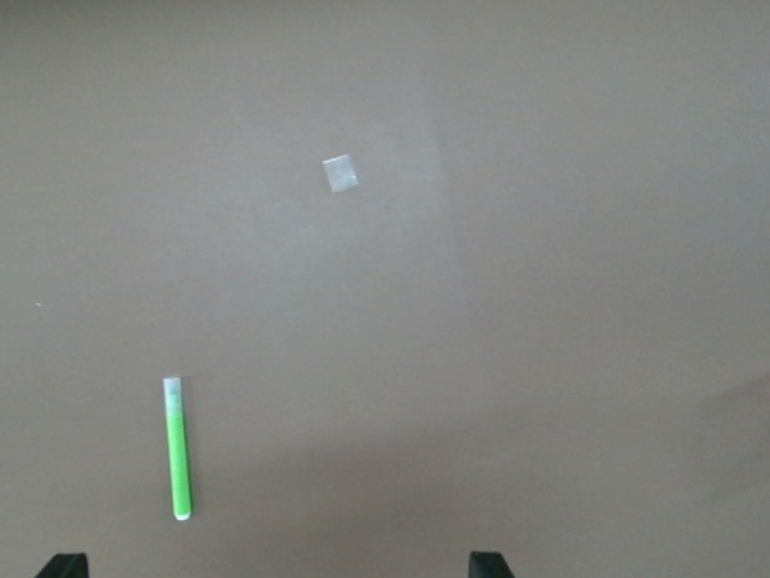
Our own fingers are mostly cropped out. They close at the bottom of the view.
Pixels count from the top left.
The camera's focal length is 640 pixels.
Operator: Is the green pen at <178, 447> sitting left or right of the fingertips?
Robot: Left
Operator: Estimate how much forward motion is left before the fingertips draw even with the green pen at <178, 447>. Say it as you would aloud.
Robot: Forty-two centimetres
